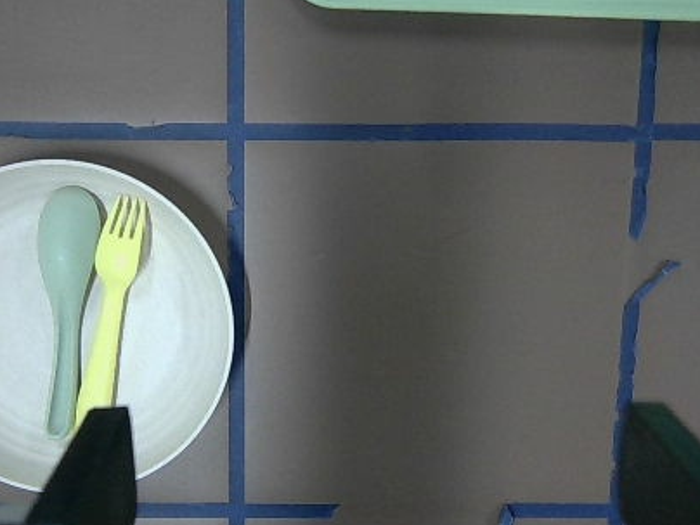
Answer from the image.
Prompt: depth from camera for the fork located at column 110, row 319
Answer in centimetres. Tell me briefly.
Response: About 46.9 cm.

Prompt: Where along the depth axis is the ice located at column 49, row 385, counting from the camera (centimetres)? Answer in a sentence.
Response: I don't see the ice anywhere in the frame.

